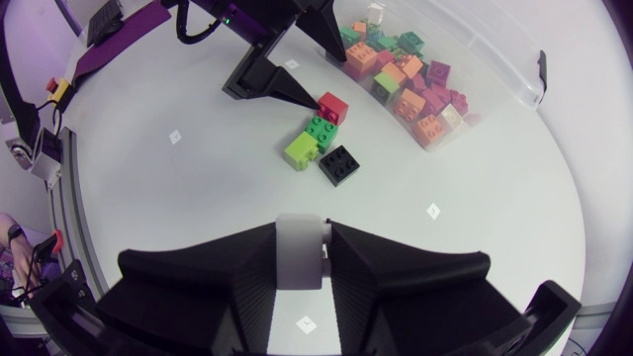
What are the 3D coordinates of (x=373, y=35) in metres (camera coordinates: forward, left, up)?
(0.203, -0.070, 0.140)

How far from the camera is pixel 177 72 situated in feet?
1.02

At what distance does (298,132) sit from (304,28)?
0.13m

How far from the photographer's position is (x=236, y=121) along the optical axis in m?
0.28

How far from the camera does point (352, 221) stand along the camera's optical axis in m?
0.24

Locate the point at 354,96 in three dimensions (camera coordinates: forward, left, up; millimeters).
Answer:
(294, -65, 97)

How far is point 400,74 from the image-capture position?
216mm

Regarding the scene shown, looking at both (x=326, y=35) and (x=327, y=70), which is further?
(x=327, y=70)

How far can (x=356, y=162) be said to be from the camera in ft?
0.78

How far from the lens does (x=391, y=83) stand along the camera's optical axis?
0.786 ft

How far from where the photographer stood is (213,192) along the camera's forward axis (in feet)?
0.80

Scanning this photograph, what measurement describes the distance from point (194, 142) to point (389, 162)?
0.25 m

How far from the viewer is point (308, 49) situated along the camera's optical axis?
0.33 meters

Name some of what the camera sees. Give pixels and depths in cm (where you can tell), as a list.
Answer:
- small white brick (300,251): 9.1 cm
- clear container (514,73)

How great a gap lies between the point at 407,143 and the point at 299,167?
0.14 meters

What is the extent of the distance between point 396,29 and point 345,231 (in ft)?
0.63

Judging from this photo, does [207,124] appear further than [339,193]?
Yes

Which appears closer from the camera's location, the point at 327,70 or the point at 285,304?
the point at 285,304
